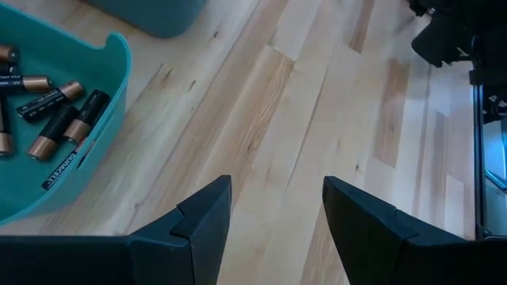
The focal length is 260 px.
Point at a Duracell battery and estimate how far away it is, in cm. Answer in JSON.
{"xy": [97, 102], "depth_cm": 22.1}
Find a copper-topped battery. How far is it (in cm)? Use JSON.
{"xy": [44, 146], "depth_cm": 19.8}
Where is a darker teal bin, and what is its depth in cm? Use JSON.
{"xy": [162, 17], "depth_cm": 23.8}
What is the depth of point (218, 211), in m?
0.08
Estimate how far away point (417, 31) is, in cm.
45.8
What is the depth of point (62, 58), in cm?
21.6
